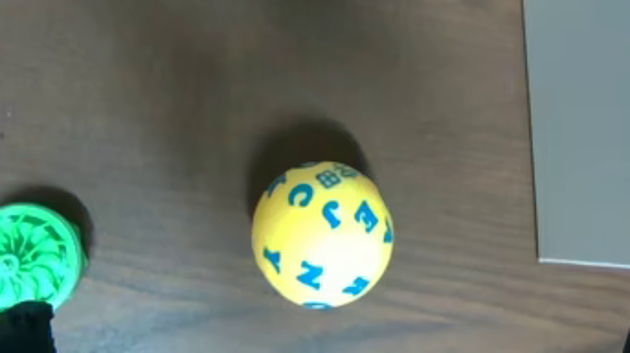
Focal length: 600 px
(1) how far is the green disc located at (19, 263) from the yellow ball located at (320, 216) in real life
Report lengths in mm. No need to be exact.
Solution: about 132 millimeters
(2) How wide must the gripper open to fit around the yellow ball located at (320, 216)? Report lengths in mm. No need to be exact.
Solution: about 62 millimeters
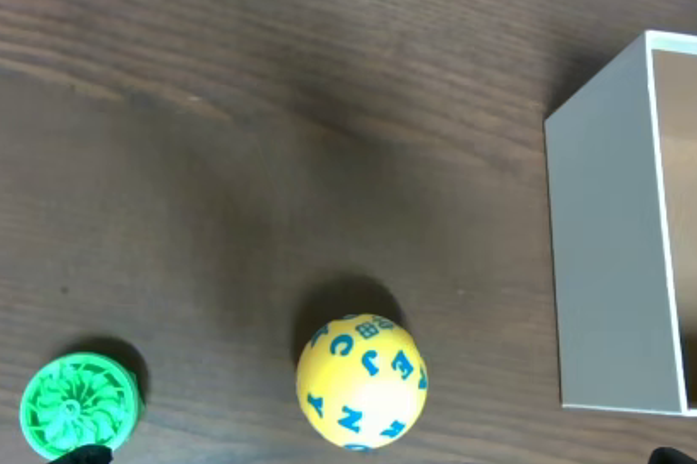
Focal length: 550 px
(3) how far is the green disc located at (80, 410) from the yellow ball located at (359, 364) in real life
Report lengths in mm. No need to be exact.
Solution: about 132 millimeters
